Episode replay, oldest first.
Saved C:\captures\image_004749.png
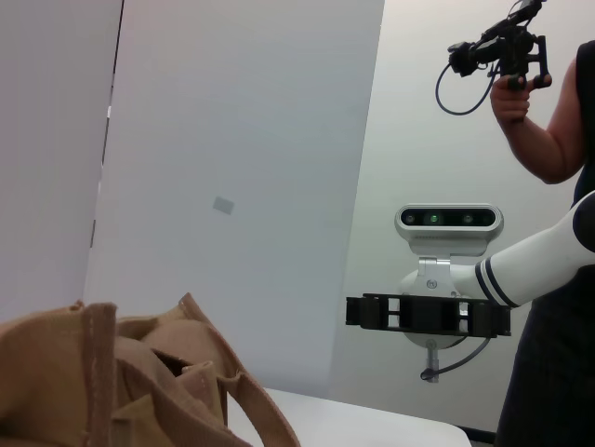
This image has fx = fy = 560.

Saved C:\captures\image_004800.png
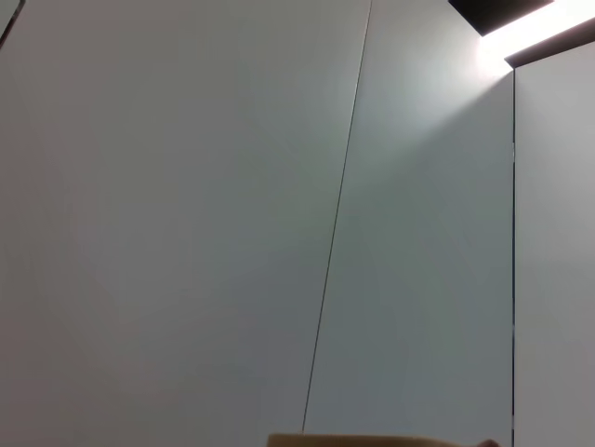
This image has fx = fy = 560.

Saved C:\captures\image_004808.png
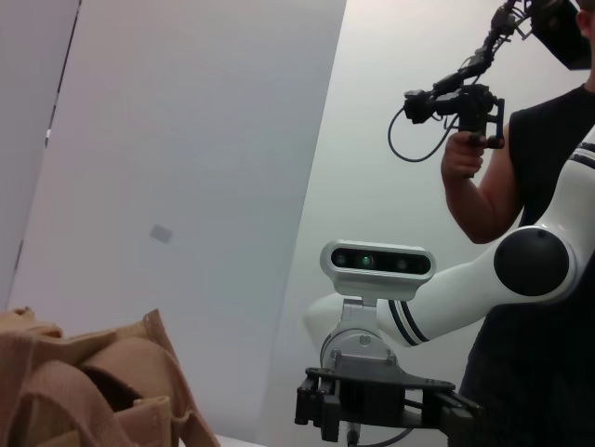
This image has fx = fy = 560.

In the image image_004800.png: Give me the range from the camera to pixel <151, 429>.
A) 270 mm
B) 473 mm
B
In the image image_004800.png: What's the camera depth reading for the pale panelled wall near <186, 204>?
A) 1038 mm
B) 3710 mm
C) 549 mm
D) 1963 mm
C
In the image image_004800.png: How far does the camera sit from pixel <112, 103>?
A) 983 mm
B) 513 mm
B
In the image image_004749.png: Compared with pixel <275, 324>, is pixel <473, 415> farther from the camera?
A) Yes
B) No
A
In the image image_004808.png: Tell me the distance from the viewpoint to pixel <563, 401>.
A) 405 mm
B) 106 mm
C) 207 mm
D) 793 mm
D
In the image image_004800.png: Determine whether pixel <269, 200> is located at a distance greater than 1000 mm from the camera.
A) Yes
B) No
B
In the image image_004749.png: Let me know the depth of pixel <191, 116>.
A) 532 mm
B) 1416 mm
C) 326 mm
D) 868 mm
D
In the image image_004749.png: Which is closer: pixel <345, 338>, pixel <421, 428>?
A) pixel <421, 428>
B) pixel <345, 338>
A
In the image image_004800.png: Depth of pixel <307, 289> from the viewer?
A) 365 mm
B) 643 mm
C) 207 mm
B
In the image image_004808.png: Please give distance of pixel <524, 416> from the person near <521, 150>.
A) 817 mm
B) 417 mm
B
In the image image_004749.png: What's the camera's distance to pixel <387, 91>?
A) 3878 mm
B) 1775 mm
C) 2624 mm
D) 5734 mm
B
